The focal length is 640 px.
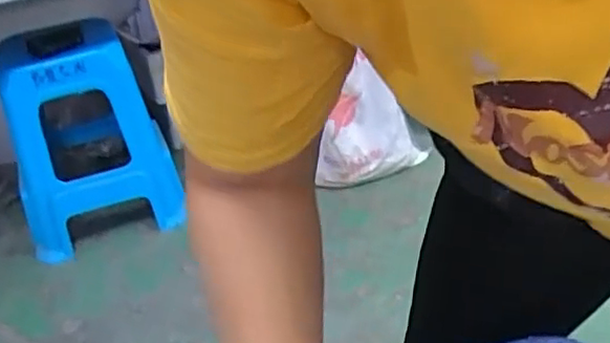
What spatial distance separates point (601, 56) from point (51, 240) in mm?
1345

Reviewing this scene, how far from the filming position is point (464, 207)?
604 millimetres

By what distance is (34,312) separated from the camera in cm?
126.9

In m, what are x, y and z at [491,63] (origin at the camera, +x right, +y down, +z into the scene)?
(0.059, -0.034, 0.215)

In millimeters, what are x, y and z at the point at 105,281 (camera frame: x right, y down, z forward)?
(-437, 242, 1362)

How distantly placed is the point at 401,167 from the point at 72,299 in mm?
832

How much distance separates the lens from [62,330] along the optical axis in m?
1.247

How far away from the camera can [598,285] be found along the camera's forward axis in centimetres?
57.6

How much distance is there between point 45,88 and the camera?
4.051 feet

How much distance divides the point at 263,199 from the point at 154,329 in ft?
3.103

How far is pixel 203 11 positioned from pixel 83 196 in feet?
3.936

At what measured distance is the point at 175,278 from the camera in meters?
1.351

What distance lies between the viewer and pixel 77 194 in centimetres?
137.2

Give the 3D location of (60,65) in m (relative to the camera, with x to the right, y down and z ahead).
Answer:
(-0.480, -0.202, 1.254)

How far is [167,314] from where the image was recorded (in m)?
1.254

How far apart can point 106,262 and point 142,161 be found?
0.803 ft

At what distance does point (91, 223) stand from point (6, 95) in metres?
0.432

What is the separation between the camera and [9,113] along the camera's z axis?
1220 mm
